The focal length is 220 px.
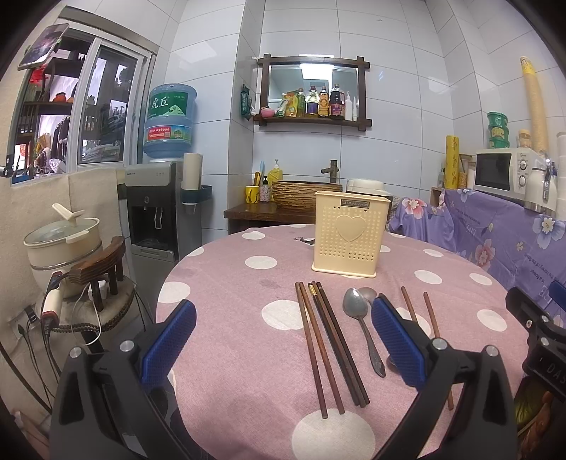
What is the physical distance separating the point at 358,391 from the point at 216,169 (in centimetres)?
113.4

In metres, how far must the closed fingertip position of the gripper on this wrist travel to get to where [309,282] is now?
0.267

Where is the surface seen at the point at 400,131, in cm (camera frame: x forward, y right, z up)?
(120.6, 80.6, 73.2)

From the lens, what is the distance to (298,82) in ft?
4.049

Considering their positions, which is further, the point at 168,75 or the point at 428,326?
the point at 168,75

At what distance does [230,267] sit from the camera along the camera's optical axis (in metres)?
0.436

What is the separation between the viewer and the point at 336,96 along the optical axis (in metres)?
1.123

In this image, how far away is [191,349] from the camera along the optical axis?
0.212 metres

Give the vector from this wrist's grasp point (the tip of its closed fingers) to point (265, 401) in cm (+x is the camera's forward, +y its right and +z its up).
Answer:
(2.6, -1.6, -11.5)

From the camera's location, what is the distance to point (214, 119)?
997 millimetres

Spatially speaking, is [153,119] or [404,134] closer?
[153,119]

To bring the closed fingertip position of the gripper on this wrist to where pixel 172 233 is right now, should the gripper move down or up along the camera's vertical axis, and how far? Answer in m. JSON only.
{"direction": "up", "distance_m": 0.057}

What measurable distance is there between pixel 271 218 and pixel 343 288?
0.710 m

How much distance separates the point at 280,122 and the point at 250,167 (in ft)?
1.231

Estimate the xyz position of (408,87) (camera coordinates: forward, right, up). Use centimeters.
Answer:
(108.6, 89.7, 108.2)

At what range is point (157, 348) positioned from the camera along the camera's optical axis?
0.211 ft

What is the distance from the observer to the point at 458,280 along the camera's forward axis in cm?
37.5

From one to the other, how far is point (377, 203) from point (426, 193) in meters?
1.290

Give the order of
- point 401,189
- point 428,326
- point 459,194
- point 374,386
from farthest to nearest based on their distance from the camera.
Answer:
point 401,189 > point 459,194 > point 428,326 > point 374,386

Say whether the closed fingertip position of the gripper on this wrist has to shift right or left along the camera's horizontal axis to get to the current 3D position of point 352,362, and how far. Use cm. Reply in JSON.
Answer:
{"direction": "right", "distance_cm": 7.6}

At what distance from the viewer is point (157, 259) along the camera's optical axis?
94.6cm

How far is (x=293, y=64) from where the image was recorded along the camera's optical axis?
46.29 inches

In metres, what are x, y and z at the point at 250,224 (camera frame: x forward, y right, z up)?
(1.096, -0.170, 0.069)

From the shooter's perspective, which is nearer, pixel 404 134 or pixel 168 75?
pixel 168 75

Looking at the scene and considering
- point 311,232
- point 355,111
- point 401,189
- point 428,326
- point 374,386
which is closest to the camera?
point 374,386

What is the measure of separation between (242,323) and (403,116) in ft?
5.204

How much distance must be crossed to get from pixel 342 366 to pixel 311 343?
0.165 ft
